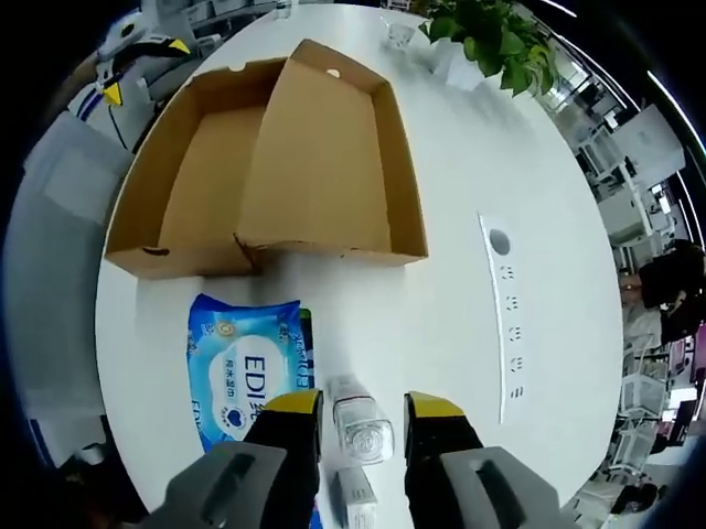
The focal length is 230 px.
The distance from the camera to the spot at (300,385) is 17cm.
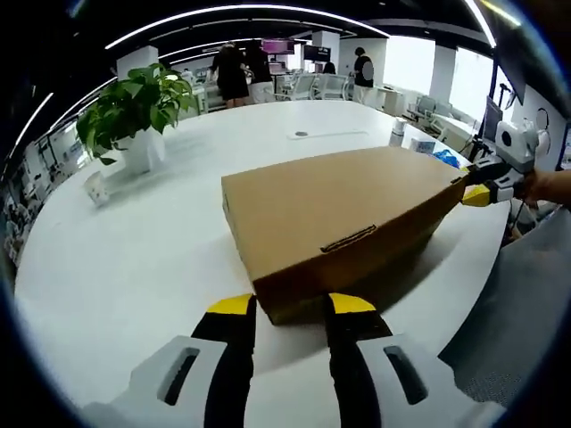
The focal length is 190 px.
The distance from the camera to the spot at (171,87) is 36cm.
